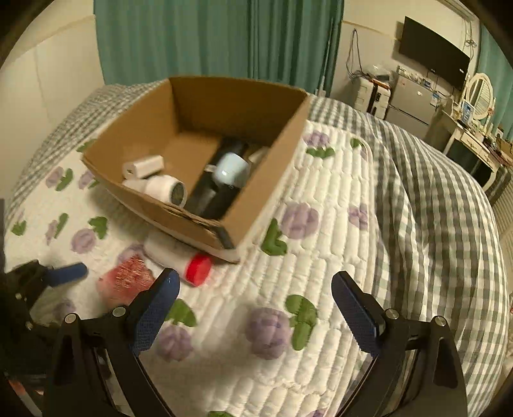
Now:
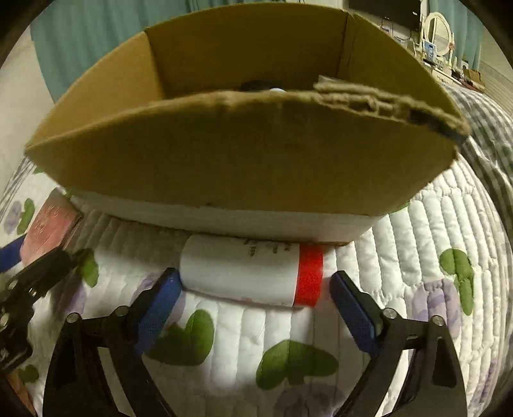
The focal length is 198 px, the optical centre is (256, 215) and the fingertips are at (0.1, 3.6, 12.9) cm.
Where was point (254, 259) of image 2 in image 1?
[175, 251]
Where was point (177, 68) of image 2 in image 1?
[188, 111]
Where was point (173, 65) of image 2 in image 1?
[187, 107]
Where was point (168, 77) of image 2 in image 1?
[182, 114]
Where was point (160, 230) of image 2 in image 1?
[144, 222]
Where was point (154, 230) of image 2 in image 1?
[142, 221]
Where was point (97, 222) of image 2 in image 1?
[113, 204]
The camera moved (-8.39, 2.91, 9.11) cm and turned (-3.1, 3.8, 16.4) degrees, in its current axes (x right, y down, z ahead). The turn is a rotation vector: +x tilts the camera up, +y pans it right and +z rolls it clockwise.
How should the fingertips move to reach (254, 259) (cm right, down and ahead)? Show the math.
Same point in image 1: (175, 251)
Lens distortion: too large to triangulate
Estimated depth ~ 9.9 cm
Right of the camera = (x - centre x) * depth / focal length = (254 - 256) * 9.9 / 198 = -0.1 cm
Down from the camera = (y - centre y) * depth / focal length = (259 - 215) * 9.9 / 198 = 2.2 cm
Offset = (right, down, depth) - fingertips = (-0.1, 2.2, 9.9) - (0.1, 3.6, 12.9) = (-0.2, -1.4, -3.0) cm
Between the fingers? no
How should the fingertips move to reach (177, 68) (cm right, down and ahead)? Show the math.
Same point in image 1: (188, 111)
Lens distortion: too large to triangulate
Estimated depth ~ 17.7 cm
Right of the camera ~ -9.5 cm
Down from the camera ~ -17.8 cm
Offset = (right, down, depth) - fingertips = (-9.5, -17.8, 17.7) - (0.1, 3.6, 12.9) = (-9.6, -21.4, 4.8) cm
Between the fingers? no
